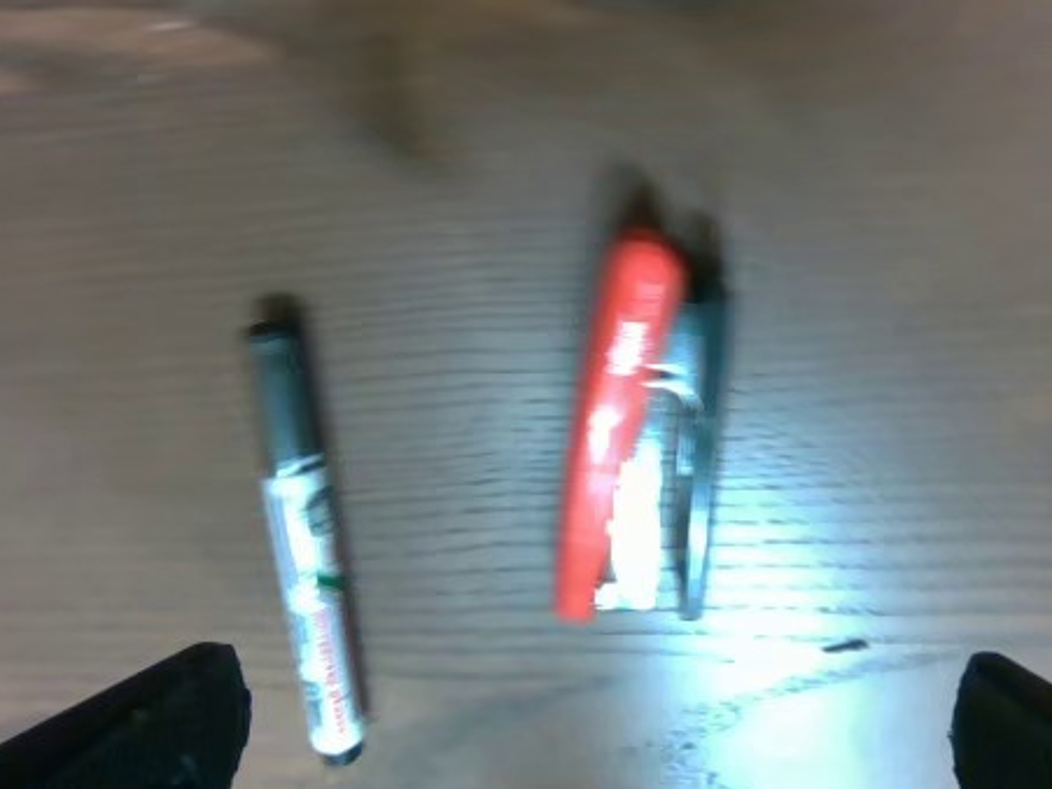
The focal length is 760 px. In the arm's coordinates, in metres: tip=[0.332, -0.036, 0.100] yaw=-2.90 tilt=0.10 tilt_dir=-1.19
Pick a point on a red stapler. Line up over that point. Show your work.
Red stapler: at (644, 442)
Where the gripper would land: (593, 430)
Gap right in the image ~ 0.012 m
Gap up in the image ~ -0.005 m
Image right, in the arm's axes = (cos(yaw), sin(yaw)) = (cos(-2.90), sin(-2.90)) = (-0.971, -0.239)
Image up, in the arm's axes = (-sin(yaw), cos(yaw)) = (0.239, -0.971)
Move = gap right * image right + gap up * image up = 0.012 * (-0.971, -0.239) + (-0.005) * (0.239, -0.971) = (-0.013, 0.002) m
New position = tip + move = (0.332, -0.036) + (-0.013, 0.002) = (0.319, -0.034) m
Distance to move = sqrt((-0.013)**2 + 0.002**2) = 0.013 m
Lined up before the move (within 0.02 m)? 0.013 < 0.02, so yes
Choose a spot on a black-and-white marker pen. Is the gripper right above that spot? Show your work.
Black-and-white marker pen: at (297, 486)
Where the gripper would land: (593, 430)
Gap right in the image ~ -0.076 m
Gap up in the image ~ -0.020 m
Image right, in the arm's axes = (cos(yaw), sin(yaw)) = (cos(-2.90), sin(-2.90)) = (-0.971, -0.239)
Image up, in the arm's axes = (-sin(yaw), cos(yaw)) = (0.239, -0.971)
Move = gap right * image right + gap up * image up = -0.076 * (-0.971, -0.239) + (-0.020) * (0.239, -0.971) = (0.069, 0.038) m
New position = tip + move = (0.332, -0.036) + (0.069, 0.038) = (0.401, 0.002) m
Distance to move = sqrt(0.069**2 + 0.038**2) = 0.079 m
Lined up (within 0.02 m)? 0.079 >= 0.02, so no
